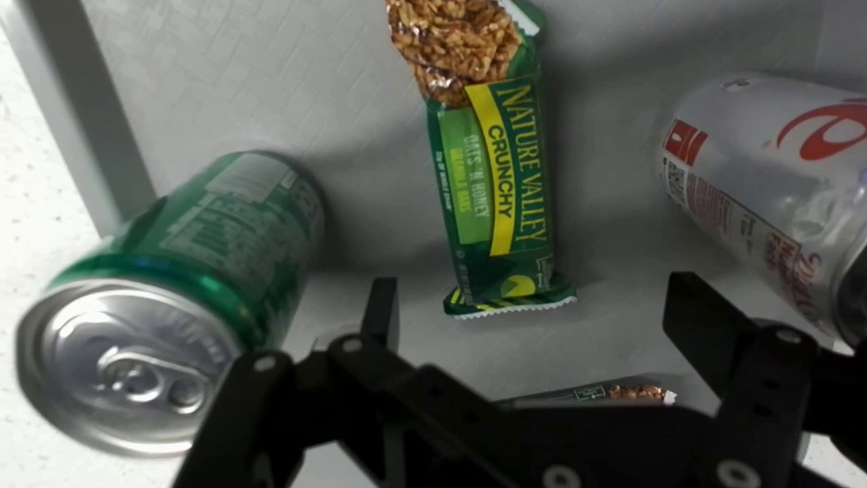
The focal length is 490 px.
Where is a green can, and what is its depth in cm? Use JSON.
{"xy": [183, 297], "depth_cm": 11.1}
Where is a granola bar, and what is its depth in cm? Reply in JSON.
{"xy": [495, 176], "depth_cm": 18.3}
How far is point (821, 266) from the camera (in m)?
0.112
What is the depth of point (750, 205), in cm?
13.6
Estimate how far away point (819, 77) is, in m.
0.187
